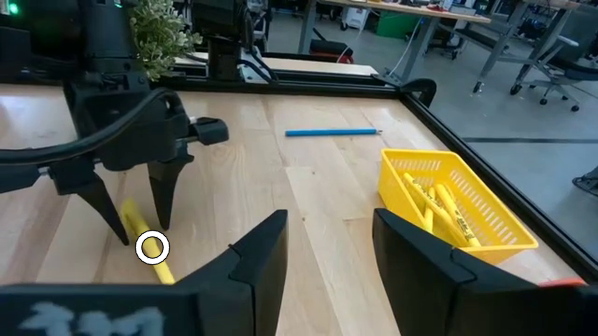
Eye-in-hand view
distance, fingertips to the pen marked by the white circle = 8.6 inches
